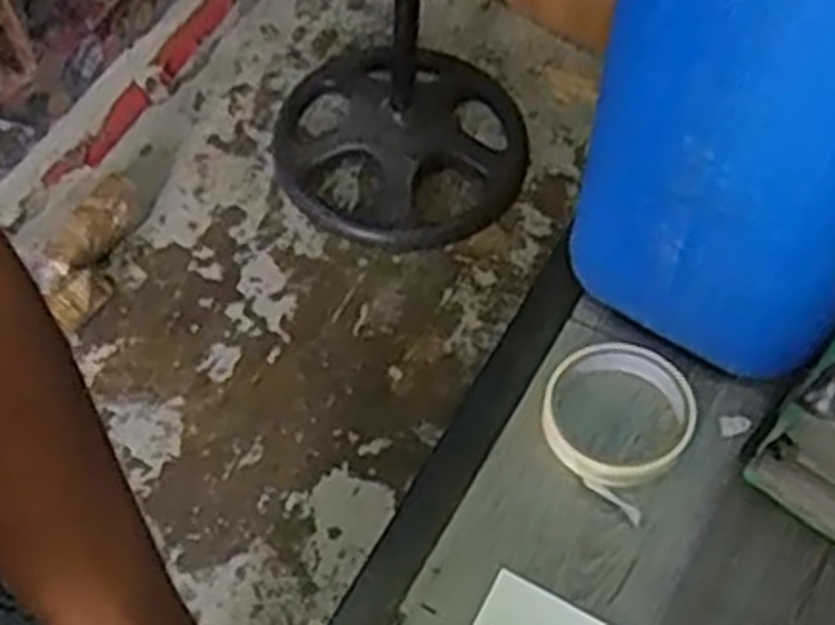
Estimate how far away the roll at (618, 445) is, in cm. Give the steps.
Edges: (664, 357), (582, 485)
Real size ≈ 9.3 cm
Size in pixels = √((664 - 582)² + (485 - 357)²) = 152 px
Focal length ≈ 1090 px
Distance from the camera = focal length × real size / size in pixels = 1090 × 9.3 / 152 = 66.7 cm
